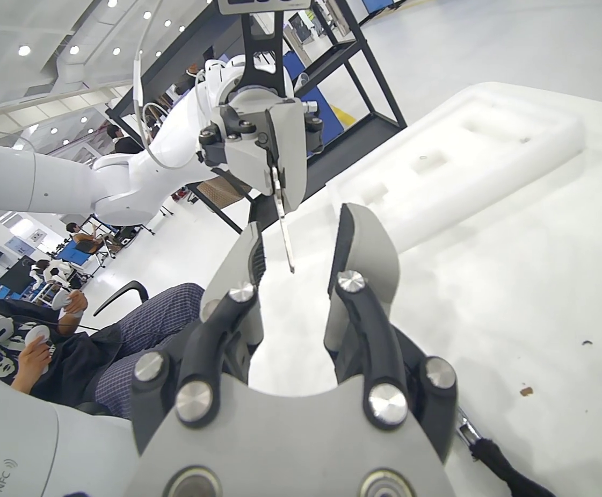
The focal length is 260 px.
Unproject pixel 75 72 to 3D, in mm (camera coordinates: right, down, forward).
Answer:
(-4779, -3684, 4772)

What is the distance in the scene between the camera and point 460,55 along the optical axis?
1803 millimetres

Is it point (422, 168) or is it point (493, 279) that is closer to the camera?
point (493, 279)

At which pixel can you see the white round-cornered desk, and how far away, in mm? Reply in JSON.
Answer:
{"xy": [504, 302], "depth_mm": 242}

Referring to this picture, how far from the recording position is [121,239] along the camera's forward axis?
3.213 m

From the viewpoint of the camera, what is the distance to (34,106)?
4.371 m

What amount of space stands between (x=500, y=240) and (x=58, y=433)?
52.9cm

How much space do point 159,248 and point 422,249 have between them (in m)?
2.733

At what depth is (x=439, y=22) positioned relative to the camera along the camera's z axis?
8.200 feet

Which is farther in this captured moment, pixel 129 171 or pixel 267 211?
pixel 267 211

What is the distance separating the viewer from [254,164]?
5.31 inches

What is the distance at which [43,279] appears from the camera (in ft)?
10.907

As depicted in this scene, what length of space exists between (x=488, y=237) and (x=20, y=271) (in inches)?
204.26

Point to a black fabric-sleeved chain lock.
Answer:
(509, 472)

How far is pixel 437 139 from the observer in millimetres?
386

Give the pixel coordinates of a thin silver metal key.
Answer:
[284,226]

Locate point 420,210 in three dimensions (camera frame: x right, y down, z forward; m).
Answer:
(0.144, -0.047, 0.314)

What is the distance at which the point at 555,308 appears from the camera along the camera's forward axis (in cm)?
21.5

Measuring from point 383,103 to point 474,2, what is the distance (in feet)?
6.487

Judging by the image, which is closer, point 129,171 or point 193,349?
point 193,349
